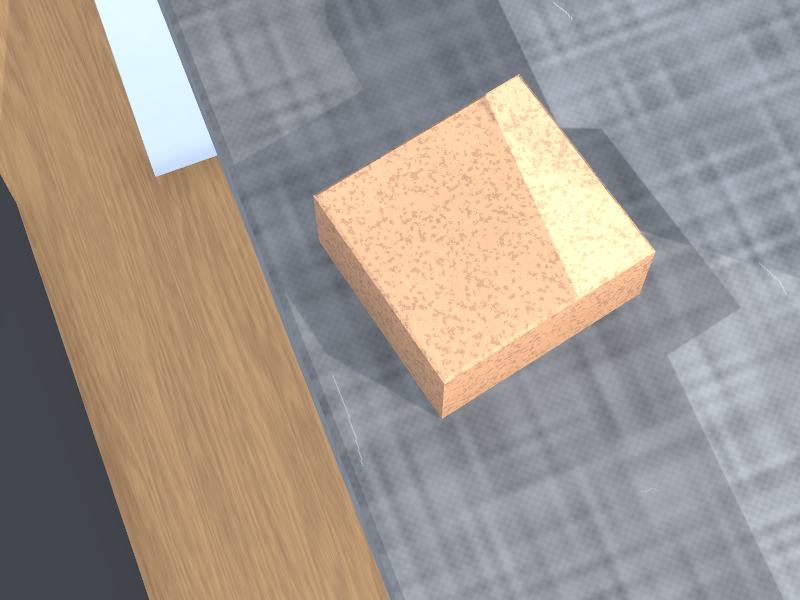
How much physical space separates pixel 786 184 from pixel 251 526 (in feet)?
2.96

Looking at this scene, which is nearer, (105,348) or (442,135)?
(442,135)

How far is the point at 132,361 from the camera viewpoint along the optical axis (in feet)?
4.40

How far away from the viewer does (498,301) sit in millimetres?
398

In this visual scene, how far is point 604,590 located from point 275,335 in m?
0.96

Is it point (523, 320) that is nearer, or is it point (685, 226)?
point (523, 320)

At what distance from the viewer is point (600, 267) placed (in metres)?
0.40

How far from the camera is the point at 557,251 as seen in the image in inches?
15.87

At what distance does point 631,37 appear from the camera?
461mm

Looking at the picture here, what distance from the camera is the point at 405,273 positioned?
0.40 metres

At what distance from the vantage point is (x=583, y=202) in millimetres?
408

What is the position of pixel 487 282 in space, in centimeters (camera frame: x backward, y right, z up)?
(-40.0, 2.2, 0.4)

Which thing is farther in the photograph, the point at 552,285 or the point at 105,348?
the point at 105,348

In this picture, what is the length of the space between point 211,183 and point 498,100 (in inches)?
39.42

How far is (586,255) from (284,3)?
0.13m

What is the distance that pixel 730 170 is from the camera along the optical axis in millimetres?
446

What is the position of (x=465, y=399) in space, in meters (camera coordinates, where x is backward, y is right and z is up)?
(-0.417, 0.017, -0.026)
